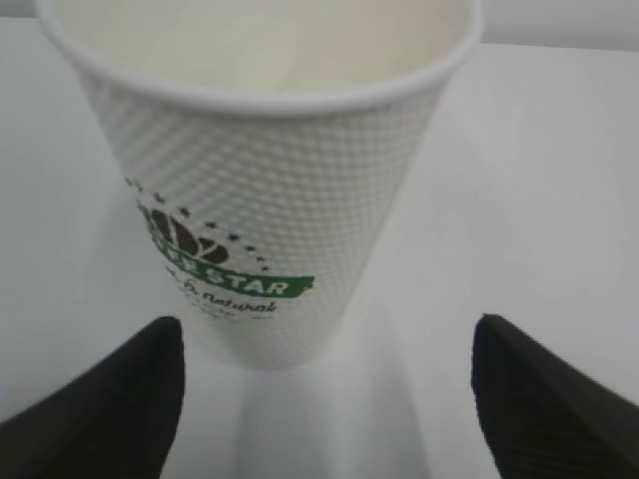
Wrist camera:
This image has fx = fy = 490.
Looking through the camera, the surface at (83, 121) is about 0.245m away.
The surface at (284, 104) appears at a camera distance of 0.075m.
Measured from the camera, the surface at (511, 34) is 0.370m away.
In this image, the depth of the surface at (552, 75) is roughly 0.323m.
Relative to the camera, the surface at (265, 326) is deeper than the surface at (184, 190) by 0.045m.
